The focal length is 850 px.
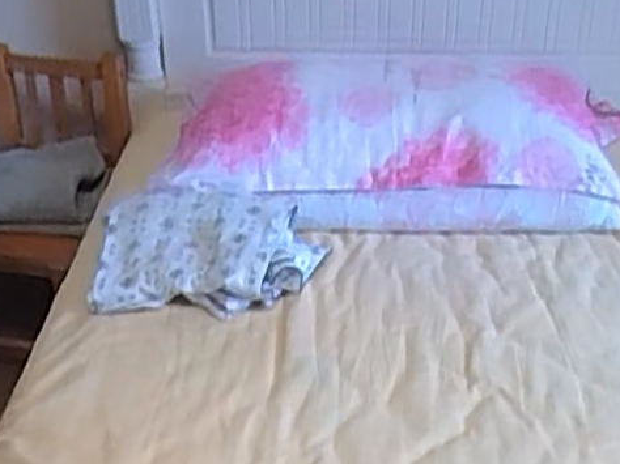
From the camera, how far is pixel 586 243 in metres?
1.284

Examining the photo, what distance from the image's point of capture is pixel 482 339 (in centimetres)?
109.9

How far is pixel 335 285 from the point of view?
3.902 ft

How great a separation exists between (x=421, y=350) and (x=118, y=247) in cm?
44.6

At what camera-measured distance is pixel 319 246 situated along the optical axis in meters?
1.254

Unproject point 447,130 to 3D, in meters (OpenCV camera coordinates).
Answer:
(0.219, -0.161, 1.329)

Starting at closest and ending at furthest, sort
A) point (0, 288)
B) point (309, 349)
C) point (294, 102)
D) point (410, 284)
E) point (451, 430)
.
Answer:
point (451, 430)
point (309, 349)
point (410, 284)
point (294, 102)
point (0, 288)

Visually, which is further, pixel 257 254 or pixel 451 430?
pixel 257 254

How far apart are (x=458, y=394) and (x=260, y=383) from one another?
0.239m

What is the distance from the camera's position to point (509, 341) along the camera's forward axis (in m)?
1.089

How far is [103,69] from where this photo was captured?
1642 mm

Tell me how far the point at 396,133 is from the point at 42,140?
746 millimetres

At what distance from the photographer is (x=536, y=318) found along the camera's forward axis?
111.0cm

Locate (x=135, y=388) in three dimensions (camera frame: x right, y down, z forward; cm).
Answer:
(-20.9, 19.0, 104.8)

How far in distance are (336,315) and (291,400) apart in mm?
178

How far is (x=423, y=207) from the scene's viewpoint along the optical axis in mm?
1305

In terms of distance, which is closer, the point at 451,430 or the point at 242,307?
the point at 451,430

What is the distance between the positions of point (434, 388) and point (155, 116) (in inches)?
33.83

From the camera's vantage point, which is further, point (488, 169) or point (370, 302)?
point (488, 169)

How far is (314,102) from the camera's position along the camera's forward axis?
4.418 feet

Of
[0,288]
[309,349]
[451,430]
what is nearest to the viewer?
[451,430]

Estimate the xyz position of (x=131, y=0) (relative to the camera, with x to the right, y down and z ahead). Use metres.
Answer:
(-0.324, -0.424, 1.606)
